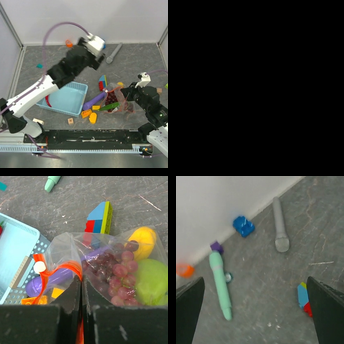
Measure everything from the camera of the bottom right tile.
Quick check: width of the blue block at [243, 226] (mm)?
Approx. 56 mm
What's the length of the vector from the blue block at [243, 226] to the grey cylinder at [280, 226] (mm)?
Approx. 137 mm
